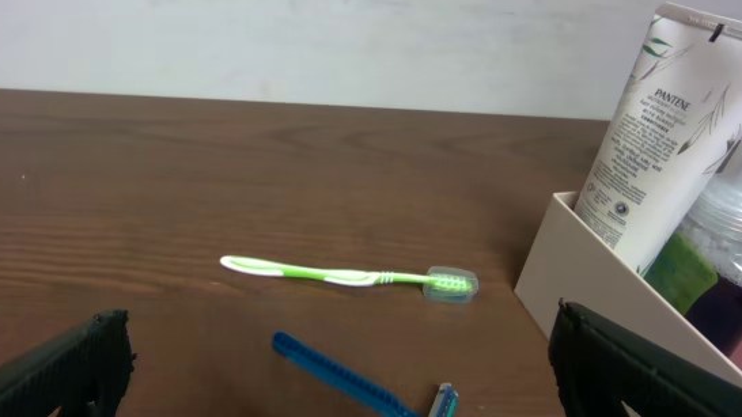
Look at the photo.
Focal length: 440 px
Operator: What direction, left or right, puts the gripper in line with the tube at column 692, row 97?
Robot: right
Operator: For alignment with the green toothbrush, what lateral step should the arm take?
Robot: right by 86 mm
Operator: which way in the cam pic up or down so the jaws face the tube
Robot: up
Operator: How far left or right of the fingertips is the green packet?
Robot: right by 196 mm
